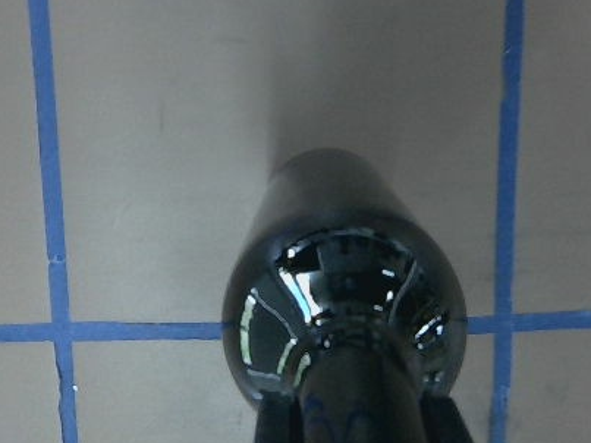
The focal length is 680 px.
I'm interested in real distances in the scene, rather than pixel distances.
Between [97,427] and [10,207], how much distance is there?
142mm

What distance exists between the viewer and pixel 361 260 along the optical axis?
188 mm

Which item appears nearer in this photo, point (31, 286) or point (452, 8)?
point (452, 8)

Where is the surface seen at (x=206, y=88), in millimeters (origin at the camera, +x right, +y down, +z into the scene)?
(-51, -75, 381)

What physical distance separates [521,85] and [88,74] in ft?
0.801

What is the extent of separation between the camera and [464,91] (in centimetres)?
37.9

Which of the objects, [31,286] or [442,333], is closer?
[442,333]

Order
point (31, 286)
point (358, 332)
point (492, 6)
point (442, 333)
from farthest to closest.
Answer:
point (31, 286), point (492, 6), point (442, 333), point (358, 332)

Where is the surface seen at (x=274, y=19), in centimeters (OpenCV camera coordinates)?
(-1.1, -11.2, 37.4)

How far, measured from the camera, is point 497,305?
0.401 meters

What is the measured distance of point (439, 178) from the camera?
15.29 inches

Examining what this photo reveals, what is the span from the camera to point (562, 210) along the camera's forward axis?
391mm

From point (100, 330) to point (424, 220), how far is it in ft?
0.662

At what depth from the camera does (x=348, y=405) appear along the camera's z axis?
0.141m

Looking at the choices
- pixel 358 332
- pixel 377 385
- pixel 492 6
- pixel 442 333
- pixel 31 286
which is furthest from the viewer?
pixel 31 286

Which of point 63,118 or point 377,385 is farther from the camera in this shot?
point 63,118

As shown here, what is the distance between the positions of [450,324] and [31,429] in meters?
0.318

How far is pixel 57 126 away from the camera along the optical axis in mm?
386

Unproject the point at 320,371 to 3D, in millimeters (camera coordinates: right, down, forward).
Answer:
(6, 35, 158)

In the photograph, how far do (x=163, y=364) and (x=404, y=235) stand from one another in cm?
25.2

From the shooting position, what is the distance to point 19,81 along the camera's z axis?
0.382 meters

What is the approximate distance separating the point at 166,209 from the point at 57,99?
8.7cm

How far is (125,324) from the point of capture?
406 millimetres
